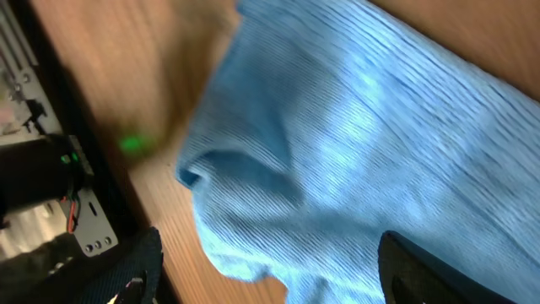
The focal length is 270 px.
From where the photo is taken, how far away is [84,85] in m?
0.282

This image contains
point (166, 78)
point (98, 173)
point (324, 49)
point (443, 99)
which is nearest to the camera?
point (443, 99)

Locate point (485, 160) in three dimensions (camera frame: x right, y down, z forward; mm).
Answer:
(125, 6, 156)

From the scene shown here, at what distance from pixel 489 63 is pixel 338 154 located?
96 mm

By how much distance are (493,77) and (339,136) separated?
0.290 feet

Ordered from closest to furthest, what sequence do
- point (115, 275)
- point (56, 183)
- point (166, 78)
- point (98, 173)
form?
point (115, 275), point (166, 78), point (56, 183), point (98, 173)

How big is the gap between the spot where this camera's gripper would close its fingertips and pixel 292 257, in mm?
102

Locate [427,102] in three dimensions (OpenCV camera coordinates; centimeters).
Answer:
(9.5, -2.8, 16.1)

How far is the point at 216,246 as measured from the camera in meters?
0.198

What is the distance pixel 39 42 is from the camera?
0.942 feet

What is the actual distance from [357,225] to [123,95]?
23.8 centimetres

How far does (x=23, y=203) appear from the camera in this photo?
0.784ft

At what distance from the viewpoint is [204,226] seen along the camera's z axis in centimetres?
19.5

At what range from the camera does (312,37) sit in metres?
0.179

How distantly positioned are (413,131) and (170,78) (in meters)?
0.191

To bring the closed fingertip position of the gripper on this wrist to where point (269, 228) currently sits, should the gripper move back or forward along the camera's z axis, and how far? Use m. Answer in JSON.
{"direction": "forward", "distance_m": 0.095}

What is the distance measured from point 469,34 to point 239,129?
14.7 cm

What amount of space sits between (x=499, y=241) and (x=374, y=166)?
0.272 ft

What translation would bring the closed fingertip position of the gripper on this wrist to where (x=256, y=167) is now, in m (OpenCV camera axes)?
(-0.007, -0.023, 0.103)

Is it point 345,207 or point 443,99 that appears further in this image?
point 345,207

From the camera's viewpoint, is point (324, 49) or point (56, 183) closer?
point (324, 49)

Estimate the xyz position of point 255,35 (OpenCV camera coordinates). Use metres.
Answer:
(-0.009, -0.082, 0.194)

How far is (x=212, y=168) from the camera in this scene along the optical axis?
0.191 meters

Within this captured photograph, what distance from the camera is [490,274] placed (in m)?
0.167

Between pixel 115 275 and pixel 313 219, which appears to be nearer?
pixel 115 275

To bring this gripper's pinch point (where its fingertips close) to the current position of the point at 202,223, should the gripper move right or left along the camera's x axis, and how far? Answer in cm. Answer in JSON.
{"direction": "left", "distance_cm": 4.7}

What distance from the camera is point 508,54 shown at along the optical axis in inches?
5.56
